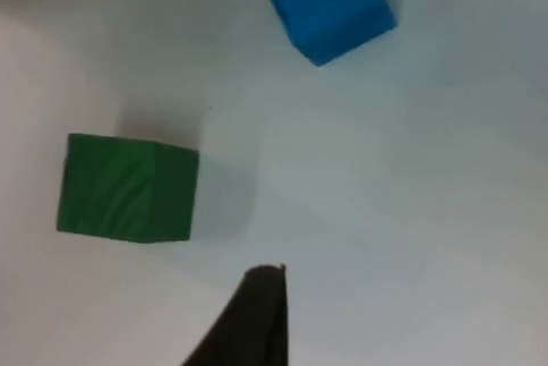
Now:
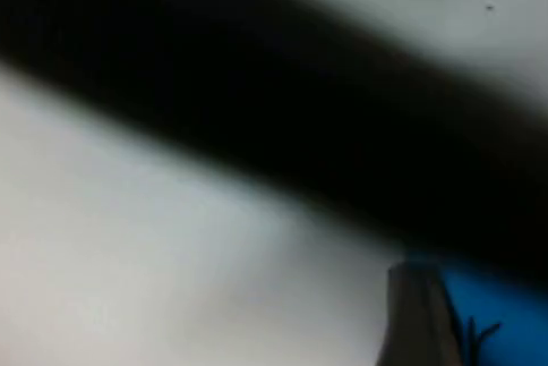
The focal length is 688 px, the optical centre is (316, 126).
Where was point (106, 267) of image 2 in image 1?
[194, 68]
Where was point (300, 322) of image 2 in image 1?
[271, 62]
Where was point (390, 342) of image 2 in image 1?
on the gripper
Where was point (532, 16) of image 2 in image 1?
out of view
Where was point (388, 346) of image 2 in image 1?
on the gripper
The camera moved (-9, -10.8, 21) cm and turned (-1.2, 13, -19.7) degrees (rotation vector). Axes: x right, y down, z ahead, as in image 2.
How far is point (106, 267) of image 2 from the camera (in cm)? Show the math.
In image 1: (194, 68)
Lens distortion: small
Without the rotation = (194, 68) rotated by (1.2, -13, 19.7) degrees = (58, -19)
Parallax in y = -19 − 267 = -286 px
Pixels from centre = -19 − 126 = -145 px
Depth = (focal length × move down − pixels from centre × move ahead) ÷ parallax = (688 × (-10.8) − (-145) × 21) ÷ (-286) = (-7430.4 − (-3045)) ÷ (-286) = -4385.4 ÷ (-286) = 15.3 cm
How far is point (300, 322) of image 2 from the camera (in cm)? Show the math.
In image 1: (271, 62)
Lens distortion: small
Without the rotation = (271, 62) rotated by (1.2, -13, 19.7) degrees = (140, 6)
Parallax in y = 6 − 322 = -316 px
Pixels from centre = 6 − 126 = -120 px
Depth = (focal length × move down − pixels from centre × move ahead) ÷ parallax = (688 × (-10.8) − (-120) × 21) ÷ (-316) = (-7430.4 − (-2520)) ÷ (-316) = -4910.4 ÷ (-316) = 15.5 cm
